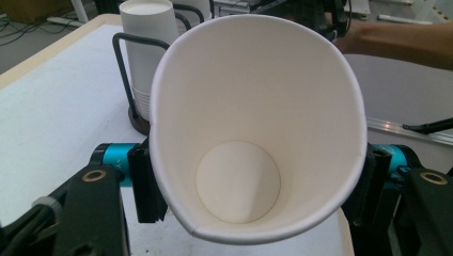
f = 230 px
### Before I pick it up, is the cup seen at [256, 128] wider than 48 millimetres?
yes

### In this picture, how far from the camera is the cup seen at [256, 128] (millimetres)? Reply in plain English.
The depth at the cup seen at [256, 128] is 126 millimetres.

